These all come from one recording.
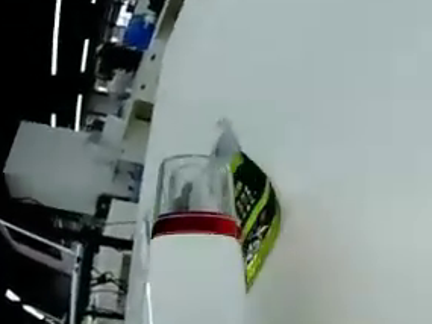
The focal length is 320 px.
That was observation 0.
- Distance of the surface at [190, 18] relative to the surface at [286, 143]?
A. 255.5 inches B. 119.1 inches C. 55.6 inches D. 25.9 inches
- D
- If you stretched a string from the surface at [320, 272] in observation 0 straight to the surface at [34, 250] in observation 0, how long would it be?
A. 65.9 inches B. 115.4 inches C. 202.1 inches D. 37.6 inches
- D
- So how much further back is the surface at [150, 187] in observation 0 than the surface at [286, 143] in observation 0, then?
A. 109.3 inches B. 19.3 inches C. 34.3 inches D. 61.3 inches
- B
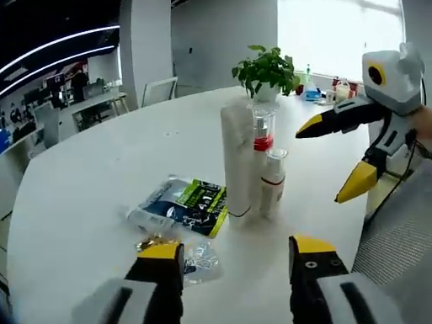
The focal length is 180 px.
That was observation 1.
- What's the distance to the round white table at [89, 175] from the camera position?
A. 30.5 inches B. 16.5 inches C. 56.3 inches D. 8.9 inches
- B
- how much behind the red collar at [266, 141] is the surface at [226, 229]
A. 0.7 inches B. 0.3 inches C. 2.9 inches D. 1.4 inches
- D
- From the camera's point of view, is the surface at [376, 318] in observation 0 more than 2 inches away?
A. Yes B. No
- A
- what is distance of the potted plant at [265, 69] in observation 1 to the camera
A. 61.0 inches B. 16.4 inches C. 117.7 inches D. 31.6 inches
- D
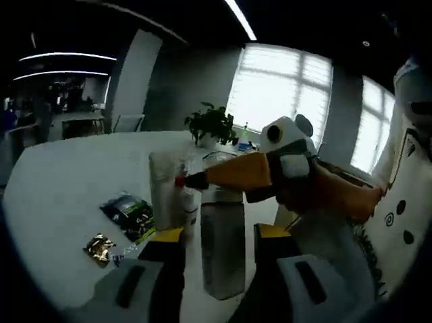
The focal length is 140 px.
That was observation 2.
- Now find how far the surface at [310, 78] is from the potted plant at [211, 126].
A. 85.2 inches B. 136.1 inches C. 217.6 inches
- A
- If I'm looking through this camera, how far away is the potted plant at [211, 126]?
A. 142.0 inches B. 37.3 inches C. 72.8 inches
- B
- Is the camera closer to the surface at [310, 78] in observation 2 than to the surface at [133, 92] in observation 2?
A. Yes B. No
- A
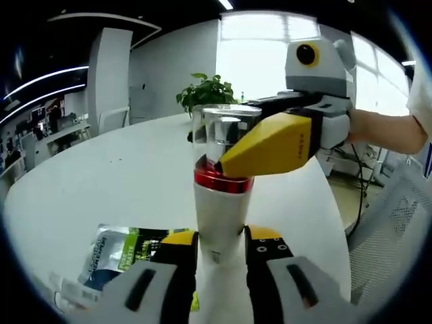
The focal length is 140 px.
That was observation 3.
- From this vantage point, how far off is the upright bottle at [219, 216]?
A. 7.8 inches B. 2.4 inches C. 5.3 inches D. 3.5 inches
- D
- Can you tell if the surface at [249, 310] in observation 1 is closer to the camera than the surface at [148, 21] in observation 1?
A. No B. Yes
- B
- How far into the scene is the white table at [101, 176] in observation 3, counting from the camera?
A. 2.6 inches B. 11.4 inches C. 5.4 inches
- B
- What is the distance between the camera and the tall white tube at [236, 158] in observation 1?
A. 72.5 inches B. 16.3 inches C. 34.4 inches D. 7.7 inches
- D
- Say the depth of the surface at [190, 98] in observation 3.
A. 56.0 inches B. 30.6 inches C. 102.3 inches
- B
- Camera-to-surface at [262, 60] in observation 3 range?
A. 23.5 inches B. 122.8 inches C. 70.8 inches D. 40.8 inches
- C
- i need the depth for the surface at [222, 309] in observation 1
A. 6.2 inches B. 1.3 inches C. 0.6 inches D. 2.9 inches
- A
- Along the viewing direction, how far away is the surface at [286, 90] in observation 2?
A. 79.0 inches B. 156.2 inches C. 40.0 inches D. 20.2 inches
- A
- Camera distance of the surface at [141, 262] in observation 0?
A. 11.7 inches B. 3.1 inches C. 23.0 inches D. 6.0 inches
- C
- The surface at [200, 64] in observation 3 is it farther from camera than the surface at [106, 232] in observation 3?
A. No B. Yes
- B
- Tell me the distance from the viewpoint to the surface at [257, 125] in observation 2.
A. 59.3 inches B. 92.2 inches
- B
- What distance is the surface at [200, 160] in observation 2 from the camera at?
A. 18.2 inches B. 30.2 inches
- B
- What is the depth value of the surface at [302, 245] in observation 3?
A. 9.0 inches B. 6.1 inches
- B
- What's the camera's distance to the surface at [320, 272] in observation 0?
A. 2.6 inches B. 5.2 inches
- B
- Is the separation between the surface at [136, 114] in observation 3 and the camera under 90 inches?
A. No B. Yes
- A
